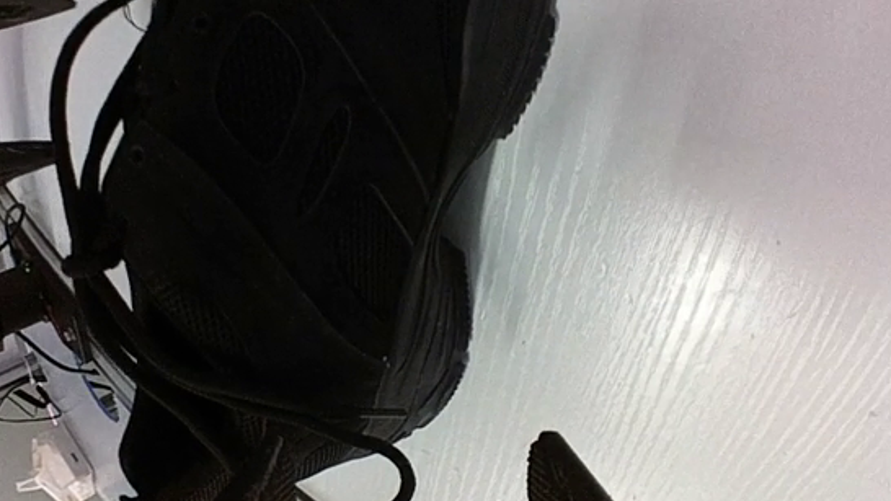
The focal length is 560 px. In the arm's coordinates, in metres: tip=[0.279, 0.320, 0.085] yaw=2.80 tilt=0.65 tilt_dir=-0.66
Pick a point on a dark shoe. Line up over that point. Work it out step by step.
Dark shoe: at (353, 26)
Where the gripper would land: (589, 278)
Error right in the picture ≈ -0.032 m
Error up in the picture ≈ 0.073 m
Picture right, in the arm's axes = (cos(yaw), sin(yaw)) = (cos(2.80), sin(2.80)) = (-0.942, 0.335)
Picture up, in the arm's axes = (-sin(yaw), cos(yaw)) = (-0.335, -0.942)
Move = error right * picture right + error up * picture up = -0.032 * (-0.942, 0.335) + 0.073 * (-0.335, -0.942) = (0.006, -0.079) m
New position = tip + move = (0.279, 0.320) + (0.006, -0.079) = (0.285, 0.241) m
Distance to move = sqrt(0.006^2 + (-0.079)^2) = 0.079 m
Already lined up (within 0.02 m)? 0.079 >= 0.02, so no
